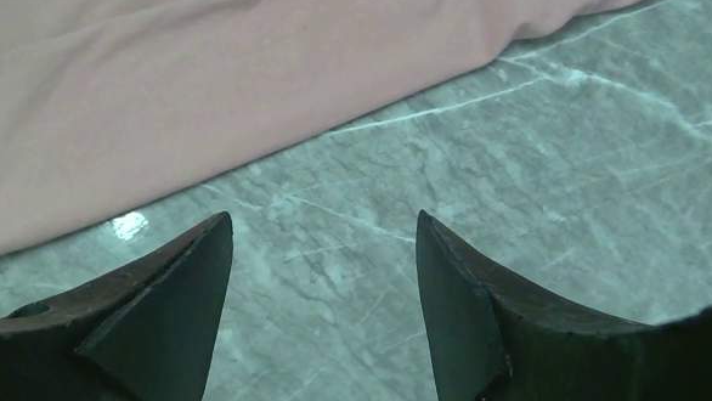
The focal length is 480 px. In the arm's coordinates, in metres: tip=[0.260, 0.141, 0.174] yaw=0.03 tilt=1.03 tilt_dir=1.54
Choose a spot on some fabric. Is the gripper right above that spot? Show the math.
Fabric: pixel (150, 34)
Going straight down, the gripper lands at: (308, 233)
Offset right in the image ≈ -0.108 m
Offset up in the image ≈ 0.130 m
Image right, in the arm's axes = (cos(yaw), sin(yaw)) = (cos(0.03), sin(0.03)) = (1.000, 0.030)
Image up, in the arm's axes = (-sin(yaw), cos(yaw)) = (-0.030, 1.000)
Move = offset right * image right + offset up * image up = -0.108 * (1.000, 0.030) + 0.130 * (-0.030, 1.000) = (-0.112, 0.127) m
New position = tip + move = (0.260, 0.141) + (-0.112, 0.127) = (0.148, 0.268) m
Distance to move = sqrt((-0.112)^2 + 0.127^2) = 0.169 m
Lined up (within 0.02 m)? 0.169 >= 0.02, so no
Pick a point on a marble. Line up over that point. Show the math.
Marble: pixel (568, 157)
Going straight down, the gripper lands at: (308, 233)
Offset right in the image ≈ 0.184 m
Offset up in the image ≈ 0.054 m
Image right, in the arm's axes = (cos(yaw), sin(yaw)) = (cos(0.03), sin(0.03)) = (1.000, 0.030)
Image up, in the arm's axes = (-sin(yaw), cos(yaw)) = (-0.030, 1.000)
Move = offset right * image right + offset up * image up = 0.184 * (1.000, 0.030) + 0.054 * (-0.030, 1.000) = (0.182, 0.060) m
New position = tip + move = (0.260, 0.141) + (0.182, 0.060) = (0.442, 0.201) m
Distance to move = sqrt(0.182^2 + 0.060^2) = 0.192 m
Lined up already (within 0.02 m)? 0.192 >= 0.02, so no
